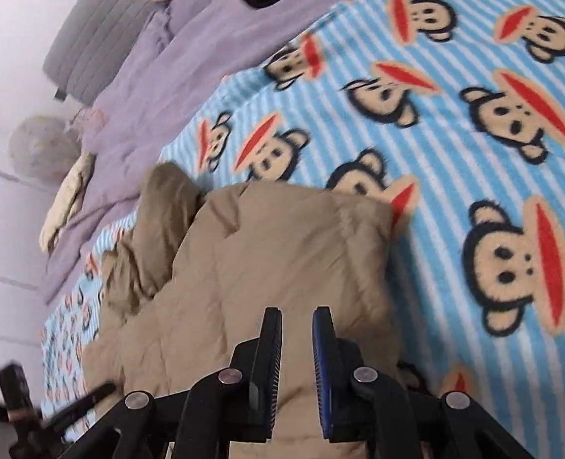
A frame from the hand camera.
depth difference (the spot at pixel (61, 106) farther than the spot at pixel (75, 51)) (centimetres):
49.1
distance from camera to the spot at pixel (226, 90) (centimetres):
34.1
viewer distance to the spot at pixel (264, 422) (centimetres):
6.2
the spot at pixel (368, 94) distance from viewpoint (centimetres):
23.8
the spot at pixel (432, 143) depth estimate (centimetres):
19.4
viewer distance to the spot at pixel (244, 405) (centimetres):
6.8
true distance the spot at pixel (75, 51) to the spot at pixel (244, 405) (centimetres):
179.3
